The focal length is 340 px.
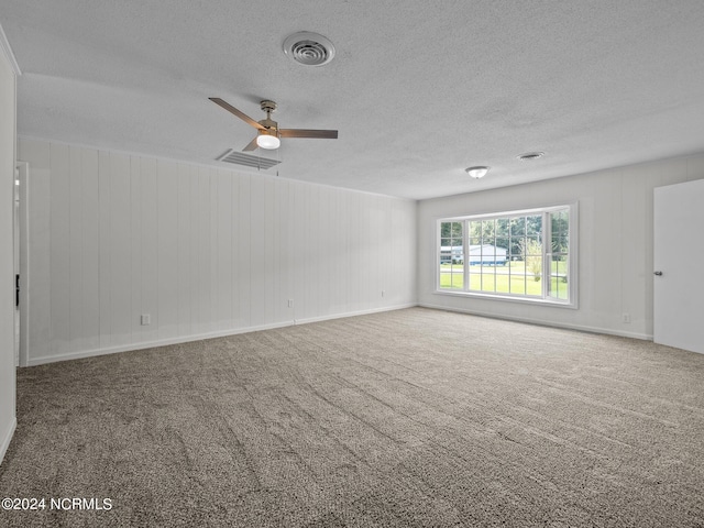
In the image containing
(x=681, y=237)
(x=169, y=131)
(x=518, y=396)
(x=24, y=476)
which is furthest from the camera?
(x=681, y=237)

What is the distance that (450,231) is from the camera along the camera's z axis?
7.21m

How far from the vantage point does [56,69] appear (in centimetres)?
233

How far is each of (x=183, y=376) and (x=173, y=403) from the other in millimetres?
623

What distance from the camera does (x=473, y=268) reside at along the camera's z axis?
688 centimetres

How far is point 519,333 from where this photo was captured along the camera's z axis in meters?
4.99

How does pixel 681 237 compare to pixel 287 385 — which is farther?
pixel 681 237

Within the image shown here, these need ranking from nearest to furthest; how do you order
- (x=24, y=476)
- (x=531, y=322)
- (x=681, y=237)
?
(x=24, y=476) → (x=681, y=237) → (x=531, y=322)

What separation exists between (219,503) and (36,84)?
3112 mm

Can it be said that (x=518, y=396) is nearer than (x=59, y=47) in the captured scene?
No

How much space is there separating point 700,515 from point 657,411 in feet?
3.95

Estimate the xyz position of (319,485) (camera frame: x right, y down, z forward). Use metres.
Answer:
(-0.16, 1.11, 1.72)

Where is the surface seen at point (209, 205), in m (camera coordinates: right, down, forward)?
(-2.00, -0.83, 4.82)

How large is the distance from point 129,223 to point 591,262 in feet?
20.9

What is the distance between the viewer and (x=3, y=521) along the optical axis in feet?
4.88

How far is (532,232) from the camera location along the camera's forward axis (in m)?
5.91

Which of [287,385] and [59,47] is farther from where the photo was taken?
[287,385]

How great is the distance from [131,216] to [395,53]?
3.71 meters

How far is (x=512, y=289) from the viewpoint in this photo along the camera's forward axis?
20.5 feet

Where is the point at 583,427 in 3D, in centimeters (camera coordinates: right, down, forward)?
(155, 109, 229)

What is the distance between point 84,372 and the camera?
341cm

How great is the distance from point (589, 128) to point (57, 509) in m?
4.72

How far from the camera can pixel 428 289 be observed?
24.7 ft
